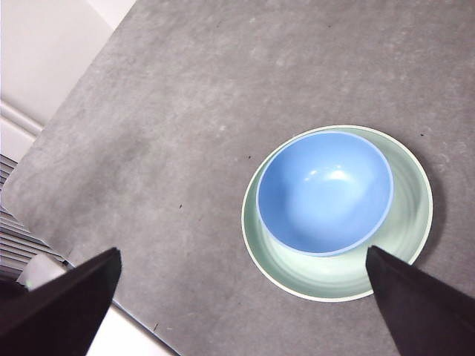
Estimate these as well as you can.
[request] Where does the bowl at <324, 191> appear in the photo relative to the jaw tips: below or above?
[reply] above
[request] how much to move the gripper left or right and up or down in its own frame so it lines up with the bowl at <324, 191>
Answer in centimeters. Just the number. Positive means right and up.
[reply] (9.4, -8.4)
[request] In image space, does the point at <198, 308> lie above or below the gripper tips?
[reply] below
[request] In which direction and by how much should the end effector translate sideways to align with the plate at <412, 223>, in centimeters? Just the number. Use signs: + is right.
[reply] 16.6
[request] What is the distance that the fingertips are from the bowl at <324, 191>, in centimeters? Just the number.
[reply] 28.1
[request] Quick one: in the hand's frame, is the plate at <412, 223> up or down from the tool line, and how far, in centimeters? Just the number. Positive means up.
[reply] -9.1
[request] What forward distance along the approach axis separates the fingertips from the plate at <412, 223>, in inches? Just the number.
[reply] 7.4
